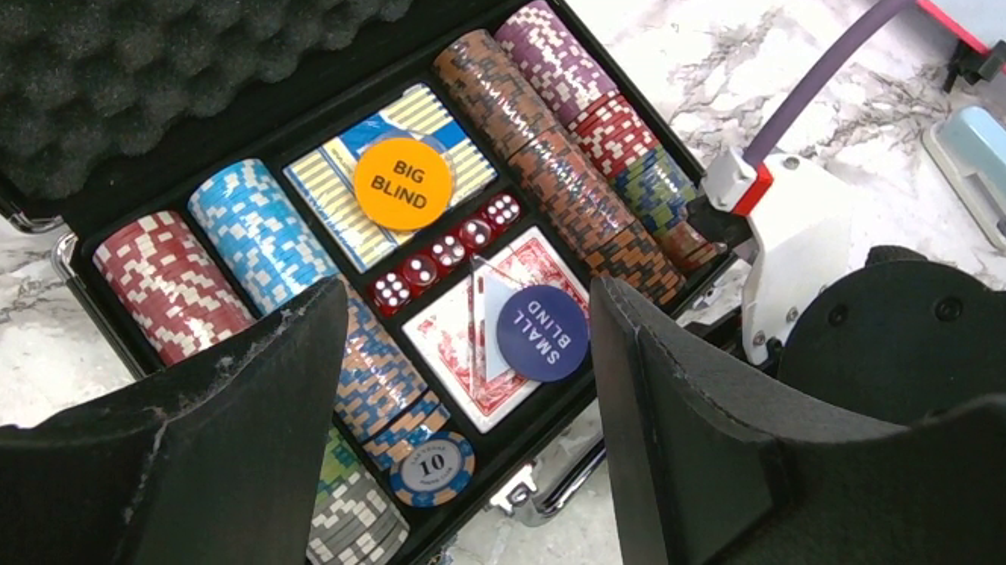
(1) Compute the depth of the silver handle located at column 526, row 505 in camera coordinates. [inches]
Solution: about 12.9in
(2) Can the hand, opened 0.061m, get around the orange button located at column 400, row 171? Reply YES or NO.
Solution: YES
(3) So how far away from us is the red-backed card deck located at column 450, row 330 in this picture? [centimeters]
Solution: about 32.3cm
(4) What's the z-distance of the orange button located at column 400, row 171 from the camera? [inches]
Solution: about 12.9in
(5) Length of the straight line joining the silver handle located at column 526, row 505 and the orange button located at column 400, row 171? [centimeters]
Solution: about 17.8cm
